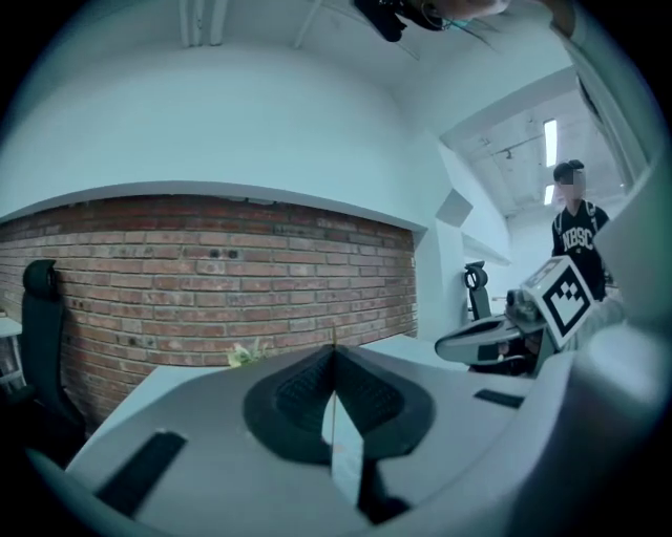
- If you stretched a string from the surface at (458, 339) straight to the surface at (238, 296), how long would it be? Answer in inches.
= 25.6
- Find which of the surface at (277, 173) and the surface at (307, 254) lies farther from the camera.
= surface at (307, 254)
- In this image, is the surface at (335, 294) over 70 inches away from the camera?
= No.
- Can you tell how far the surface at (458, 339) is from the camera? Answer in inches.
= 5.8
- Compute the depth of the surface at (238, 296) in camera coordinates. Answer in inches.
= 21.5
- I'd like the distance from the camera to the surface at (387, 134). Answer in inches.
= 35.1
